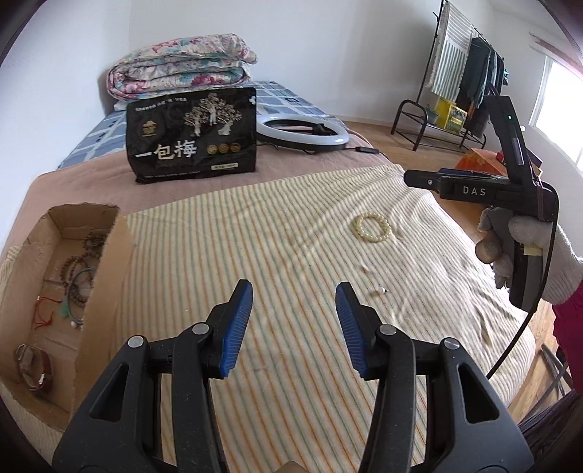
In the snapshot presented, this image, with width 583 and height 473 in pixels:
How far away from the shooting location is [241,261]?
0.26m

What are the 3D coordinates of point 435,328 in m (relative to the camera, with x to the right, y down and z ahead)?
(0.177, 0.122, 0.217)

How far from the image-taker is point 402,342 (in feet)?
0.22

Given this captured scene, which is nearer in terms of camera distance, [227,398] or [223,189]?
[227,398]

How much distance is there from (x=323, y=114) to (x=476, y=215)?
1.18 metres

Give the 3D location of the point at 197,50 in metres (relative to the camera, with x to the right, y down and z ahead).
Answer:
(-0.424, -0.805, 0.697)

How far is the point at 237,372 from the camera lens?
168 millimetres

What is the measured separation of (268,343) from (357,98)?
2044mm

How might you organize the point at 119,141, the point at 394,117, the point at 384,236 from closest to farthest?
the point at 384,236
the point at 119,141
the point at 394,117

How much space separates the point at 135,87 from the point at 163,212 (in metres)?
0.92

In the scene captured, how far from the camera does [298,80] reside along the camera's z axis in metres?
1.44

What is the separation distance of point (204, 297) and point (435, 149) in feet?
7.79

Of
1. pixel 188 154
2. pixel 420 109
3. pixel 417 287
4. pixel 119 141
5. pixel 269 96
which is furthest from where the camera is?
pixel 420 109

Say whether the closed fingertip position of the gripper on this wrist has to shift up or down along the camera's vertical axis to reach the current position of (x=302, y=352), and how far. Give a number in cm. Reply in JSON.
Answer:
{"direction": "down", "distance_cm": 8.2}

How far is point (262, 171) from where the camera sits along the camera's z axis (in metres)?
0.40

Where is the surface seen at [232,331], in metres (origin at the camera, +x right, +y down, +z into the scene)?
(-0.024, 0.040, 0.080)

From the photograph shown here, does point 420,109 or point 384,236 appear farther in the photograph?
point 420,109

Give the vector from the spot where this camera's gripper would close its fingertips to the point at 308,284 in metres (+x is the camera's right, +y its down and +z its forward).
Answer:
(0.018, 0.027, 0.116)

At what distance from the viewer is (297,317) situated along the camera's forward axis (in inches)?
8.54

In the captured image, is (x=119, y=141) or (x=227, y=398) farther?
(x=119, y=141)

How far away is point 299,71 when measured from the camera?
4.525 ft

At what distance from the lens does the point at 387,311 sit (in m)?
0.23

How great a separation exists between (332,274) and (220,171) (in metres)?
0.26

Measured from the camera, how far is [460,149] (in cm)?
210.7

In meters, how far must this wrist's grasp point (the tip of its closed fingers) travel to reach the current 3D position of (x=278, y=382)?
0.11

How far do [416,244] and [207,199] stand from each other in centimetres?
33.2

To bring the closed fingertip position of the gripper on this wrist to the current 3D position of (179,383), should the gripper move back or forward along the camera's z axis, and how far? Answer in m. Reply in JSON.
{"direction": "back", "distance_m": 0.082}
